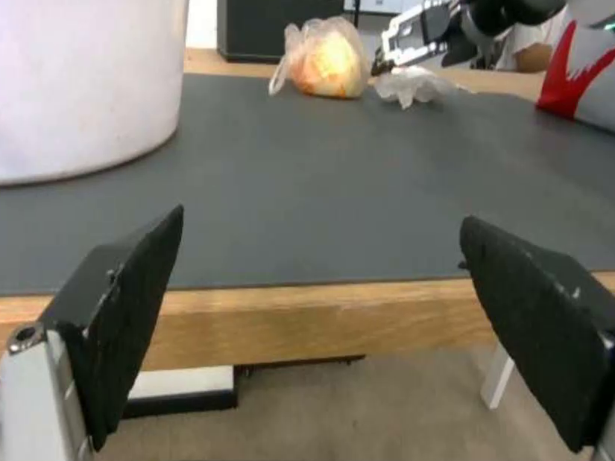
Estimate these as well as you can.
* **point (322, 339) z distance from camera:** 14.6 cm
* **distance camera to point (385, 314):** 14.8 cm
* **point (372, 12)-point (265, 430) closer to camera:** point (265, 430)
